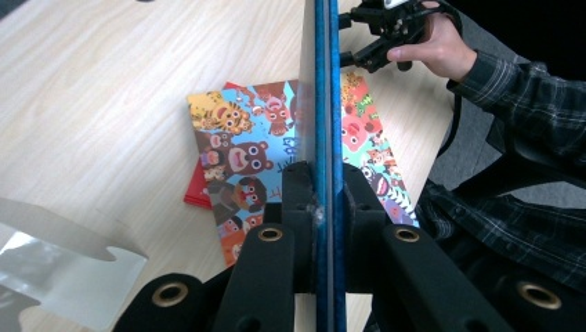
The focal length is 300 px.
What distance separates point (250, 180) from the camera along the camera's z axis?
0.37m

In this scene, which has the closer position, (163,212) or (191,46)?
(163,212)

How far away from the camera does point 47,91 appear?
0.37m

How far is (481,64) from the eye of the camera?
0.40 m

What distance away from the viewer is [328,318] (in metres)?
0.08

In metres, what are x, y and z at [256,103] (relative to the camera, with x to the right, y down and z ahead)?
(-0.049, -0.084, 0.399)

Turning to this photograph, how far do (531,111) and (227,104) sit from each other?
16.34 inches

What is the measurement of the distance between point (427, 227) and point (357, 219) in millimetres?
473

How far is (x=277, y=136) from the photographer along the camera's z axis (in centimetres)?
39.3

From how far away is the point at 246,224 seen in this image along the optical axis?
0.35 metres

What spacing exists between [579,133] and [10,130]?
2.363 ft

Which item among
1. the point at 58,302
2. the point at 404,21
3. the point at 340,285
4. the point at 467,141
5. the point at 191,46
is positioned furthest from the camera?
the point at 467,141

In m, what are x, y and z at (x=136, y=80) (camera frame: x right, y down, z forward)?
(-0.208, -0.113, 0.396)

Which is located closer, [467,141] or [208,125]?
[208,125]

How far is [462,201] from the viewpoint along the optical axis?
0.51 m

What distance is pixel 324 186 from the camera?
3.46 inches

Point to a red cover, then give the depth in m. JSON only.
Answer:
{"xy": [196, 190], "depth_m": 0.371}

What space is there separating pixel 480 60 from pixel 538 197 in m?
1.45
